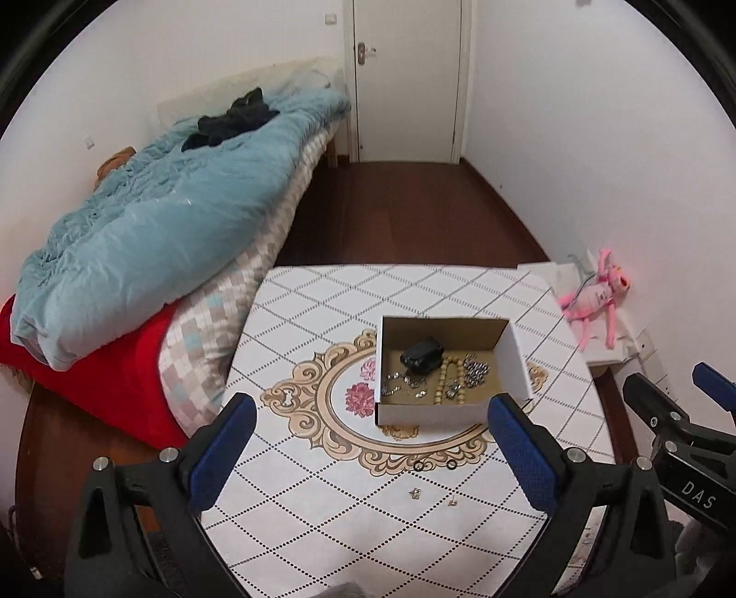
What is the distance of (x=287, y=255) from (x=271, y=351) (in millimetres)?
953

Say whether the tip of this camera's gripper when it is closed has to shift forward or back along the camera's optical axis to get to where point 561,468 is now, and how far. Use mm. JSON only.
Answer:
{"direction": "back", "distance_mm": 73}

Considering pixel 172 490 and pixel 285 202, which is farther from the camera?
pixel 285 202

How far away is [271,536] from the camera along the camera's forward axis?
22.8 centimetres

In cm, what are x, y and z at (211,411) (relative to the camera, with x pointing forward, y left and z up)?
(35.6, 23.6, -14.7)

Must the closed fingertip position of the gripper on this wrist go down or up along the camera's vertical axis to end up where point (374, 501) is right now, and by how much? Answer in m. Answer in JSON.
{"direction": "down", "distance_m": 0.174}

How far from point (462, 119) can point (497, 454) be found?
2.345m

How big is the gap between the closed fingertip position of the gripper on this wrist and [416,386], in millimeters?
242

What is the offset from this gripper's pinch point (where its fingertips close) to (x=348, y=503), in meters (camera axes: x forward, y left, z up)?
(0.131, 0.024, -0.177)

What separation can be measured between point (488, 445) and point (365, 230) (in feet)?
4.079

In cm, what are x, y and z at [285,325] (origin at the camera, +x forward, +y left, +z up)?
(42.9, 13.2, -2.1)

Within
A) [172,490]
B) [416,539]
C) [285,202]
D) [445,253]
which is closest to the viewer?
[172,490]

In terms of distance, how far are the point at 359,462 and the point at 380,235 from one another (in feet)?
3.920

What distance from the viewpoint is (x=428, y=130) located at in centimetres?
188.2

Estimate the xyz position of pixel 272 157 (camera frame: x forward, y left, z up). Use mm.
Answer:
(641, 262, 414)

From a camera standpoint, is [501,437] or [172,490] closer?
[172,490]

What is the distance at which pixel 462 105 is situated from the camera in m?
1.688

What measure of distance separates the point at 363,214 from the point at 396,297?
1.146 metres

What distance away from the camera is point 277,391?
1.167 ft

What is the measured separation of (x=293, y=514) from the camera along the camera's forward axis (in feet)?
0.818

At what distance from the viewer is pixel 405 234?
4.449 ft

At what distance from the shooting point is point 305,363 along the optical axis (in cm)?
38.5

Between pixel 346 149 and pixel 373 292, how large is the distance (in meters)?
1.998

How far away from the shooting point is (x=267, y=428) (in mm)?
320

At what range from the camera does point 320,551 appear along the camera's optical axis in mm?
221

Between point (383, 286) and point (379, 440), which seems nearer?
point (379, 440)

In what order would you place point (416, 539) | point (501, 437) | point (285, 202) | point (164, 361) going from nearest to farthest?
point (501, 437), point (416, 539), point (164, 361), point (285, 202)
